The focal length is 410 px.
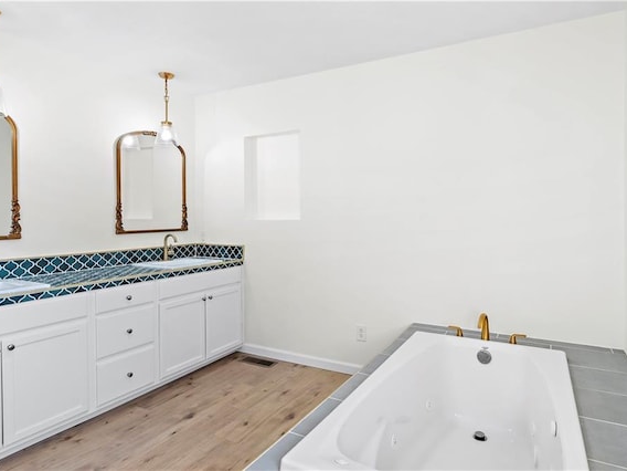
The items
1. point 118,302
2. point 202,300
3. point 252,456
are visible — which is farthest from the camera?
point 202,300

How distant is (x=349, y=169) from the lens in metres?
3.14

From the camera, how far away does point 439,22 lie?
8.03 ft

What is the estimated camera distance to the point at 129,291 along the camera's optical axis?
2.60m

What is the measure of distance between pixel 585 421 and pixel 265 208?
2763 mm

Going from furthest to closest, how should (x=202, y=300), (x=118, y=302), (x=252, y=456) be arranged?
(x=202, y=300) → (x=118, y=302) → (x=252, y=456)

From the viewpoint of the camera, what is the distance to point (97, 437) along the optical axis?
2.24m

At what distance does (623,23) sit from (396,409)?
240cm

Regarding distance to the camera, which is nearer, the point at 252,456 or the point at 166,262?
the point at 252,456

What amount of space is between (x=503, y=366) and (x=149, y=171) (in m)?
2.95

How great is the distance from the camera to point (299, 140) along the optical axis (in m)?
3.36

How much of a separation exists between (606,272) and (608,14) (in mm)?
1438

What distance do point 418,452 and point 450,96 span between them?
2.14 metres

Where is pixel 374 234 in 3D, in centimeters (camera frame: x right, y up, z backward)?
(45, 0, -306)

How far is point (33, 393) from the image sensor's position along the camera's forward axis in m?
2.08

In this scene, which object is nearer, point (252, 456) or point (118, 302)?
point (252, 456)

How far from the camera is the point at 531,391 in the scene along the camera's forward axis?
2.09 meters

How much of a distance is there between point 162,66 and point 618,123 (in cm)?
298

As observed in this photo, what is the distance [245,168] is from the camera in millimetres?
3631

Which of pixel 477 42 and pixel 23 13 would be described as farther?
pixel 477 42

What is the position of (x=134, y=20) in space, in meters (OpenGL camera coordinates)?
(-1.03, 1.23, -2.35)

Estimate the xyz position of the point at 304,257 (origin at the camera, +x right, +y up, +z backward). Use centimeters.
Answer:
(-8, -17, -336)

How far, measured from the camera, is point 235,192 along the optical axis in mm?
3695
